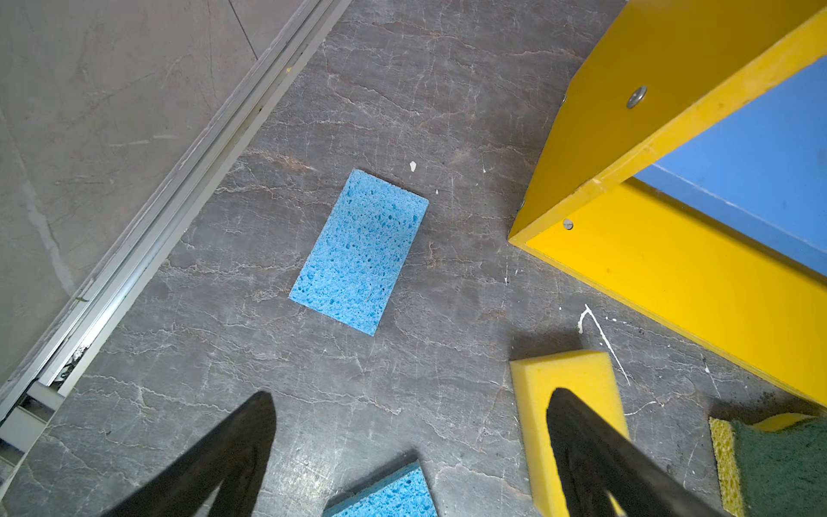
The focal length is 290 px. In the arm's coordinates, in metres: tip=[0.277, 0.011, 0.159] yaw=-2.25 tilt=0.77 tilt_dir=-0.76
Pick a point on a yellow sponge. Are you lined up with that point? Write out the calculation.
Yellow sponge: at (536, 403)
Spot straight below the gripper: (396, 371)
Error right in the image: about 0.102 m
Error up in the image: about -0.019 m
Image right, in the arm's axes = (cos(yaw), sin(yaw)) = (cos(-2.25), sin(-2.25)) = (-0.628, -0.778)
Image up, in the arm's axes = (-sin(yaw), cos(yaw)) = (0.778, -0.628)
Move = error right * image right + error up * image up = 0.102 * (-0.628, -0.778) + (-0.019) * (0.778, -0.628) = (-0.079, -0.067) m
New position = tip + move = (0.277, 0.011) + (-0.079, -0.067) = (0.198, -0.056) m
Length of the move = sqrt((-0.079)^2 + (-0.067)^2) = 0.104 m
Lined up (within 0.02 m)? 0.104 >= 0.02, so no
